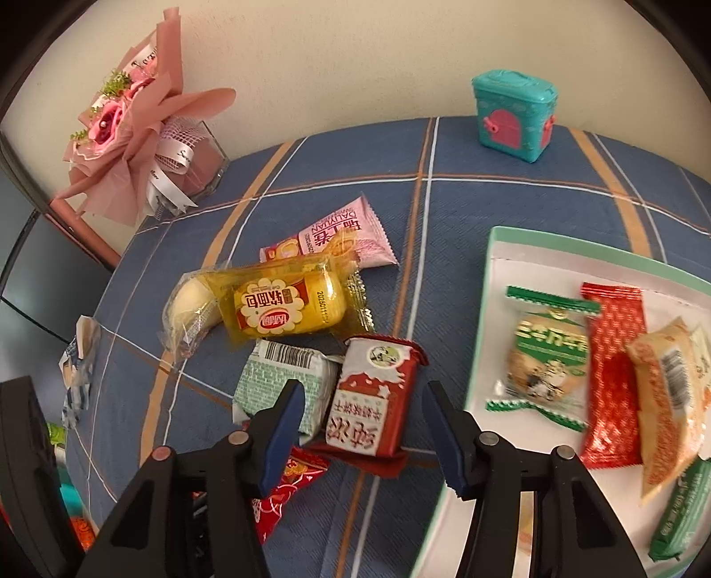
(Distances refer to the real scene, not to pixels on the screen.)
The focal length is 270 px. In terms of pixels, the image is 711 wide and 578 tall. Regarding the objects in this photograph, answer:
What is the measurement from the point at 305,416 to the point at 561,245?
0.639ft

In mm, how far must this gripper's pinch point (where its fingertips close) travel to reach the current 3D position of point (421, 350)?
40

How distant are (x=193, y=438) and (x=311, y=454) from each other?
0.404 feet

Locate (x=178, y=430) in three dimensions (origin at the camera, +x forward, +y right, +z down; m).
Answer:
(0.191, -0.164, 0.106)

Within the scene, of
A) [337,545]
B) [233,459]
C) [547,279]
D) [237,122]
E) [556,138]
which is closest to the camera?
[233,459]

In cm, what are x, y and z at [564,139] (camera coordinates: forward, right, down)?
(21.5, 25.5, -21.7)

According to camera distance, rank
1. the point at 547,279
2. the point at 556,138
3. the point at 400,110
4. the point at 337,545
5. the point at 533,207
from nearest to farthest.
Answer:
the point at 337,545 → the point at 547,279 → the point at 533,207 → the point at 556,138 → the point at 400,110

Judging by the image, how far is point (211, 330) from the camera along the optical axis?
22.8cm

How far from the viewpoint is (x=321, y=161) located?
30.0cm

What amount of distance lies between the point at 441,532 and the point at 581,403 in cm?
10.6

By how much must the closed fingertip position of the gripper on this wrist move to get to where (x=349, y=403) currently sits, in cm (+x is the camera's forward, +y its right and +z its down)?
(1.2, -0.7, 1.2)

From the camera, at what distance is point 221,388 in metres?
0.20

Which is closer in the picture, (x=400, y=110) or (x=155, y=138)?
(x=155, y=138)

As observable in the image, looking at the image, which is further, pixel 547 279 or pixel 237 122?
pixel 237 122

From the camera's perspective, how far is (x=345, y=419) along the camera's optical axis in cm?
13.8

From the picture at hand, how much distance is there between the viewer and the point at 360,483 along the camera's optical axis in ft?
0.46

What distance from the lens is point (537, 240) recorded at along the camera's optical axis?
0.488ft

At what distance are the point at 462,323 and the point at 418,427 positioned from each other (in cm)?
6.9

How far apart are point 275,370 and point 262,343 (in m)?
0.02

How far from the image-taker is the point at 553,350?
0.12 metres

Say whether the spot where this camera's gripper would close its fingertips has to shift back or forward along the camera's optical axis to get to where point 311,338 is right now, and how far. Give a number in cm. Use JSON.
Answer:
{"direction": "forward", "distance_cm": 6.3}

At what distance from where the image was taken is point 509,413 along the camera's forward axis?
0.13m

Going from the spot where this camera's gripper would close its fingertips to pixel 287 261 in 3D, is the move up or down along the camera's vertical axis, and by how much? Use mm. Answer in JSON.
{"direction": "up", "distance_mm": 69}

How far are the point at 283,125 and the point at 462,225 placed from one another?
0.38 m

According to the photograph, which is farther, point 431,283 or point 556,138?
point 556,138

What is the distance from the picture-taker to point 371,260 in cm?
18.5

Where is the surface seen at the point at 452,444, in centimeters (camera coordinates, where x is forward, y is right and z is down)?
(7.6, 2.9, 4.2)
